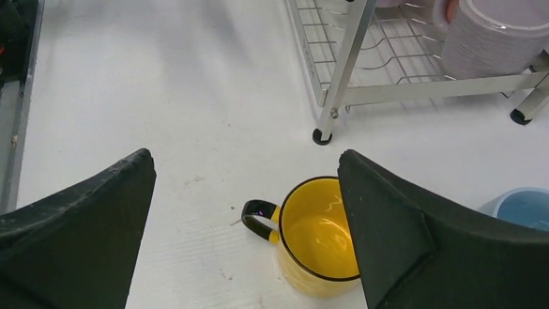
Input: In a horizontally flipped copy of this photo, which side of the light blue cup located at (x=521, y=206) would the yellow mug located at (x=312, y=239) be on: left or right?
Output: right
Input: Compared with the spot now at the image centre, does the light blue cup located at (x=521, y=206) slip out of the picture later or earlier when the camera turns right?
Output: later
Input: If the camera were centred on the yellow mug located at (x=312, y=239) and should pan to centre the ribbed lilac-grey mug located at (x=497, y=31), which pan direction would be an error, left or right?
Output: left
